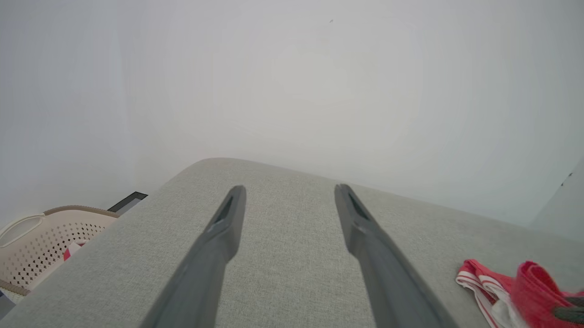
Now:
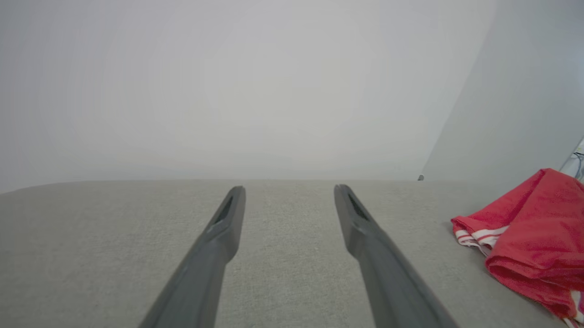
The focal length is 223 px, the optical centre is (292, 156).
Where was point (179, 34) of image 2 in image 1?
[334, 74]
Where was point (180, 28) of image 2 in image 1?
[336, 70]
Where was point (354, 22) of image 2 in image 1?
[476, 72]
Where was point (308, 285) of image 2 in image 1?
[415, 255]
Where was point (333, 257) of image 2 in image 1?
[433, 246]
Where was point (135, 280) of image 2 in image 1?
[306, 218]
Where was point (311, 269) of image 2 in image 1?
[416, 247]
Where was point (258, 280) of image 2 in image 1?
hidden
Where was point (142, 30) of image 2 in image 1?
[312, 70]
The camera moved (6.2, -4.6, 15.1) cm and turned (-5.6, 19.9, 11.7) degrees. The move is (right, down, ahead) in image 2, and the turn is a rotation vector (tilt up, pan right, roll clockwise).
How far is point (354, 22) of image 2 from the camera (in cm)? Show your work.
Match in image 1: (476, 72)
Lens distortion: too large to triangulate
Depth: about 45.3 cm
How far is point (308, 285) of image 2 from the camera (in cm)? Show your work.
Match in image 1: (415, 255)
Lens distortion: small
With the camera's turn undone = (415, 255) rotated by (5.6, -19.9, -11.7) degrees = (338, 204)
Parallax in y = 204 - 285 = -81 px
Pixels from centre = 204 - 156 = 48 px
Depth = (focal length * move down - pixels from centre * move ahead) / parallax = (223 * (-4.6) - 48 * 15.1) / (-81) = (-1025.8 - 724.8) / (-81) = -1750.6 / (-81) = 21.6 cm
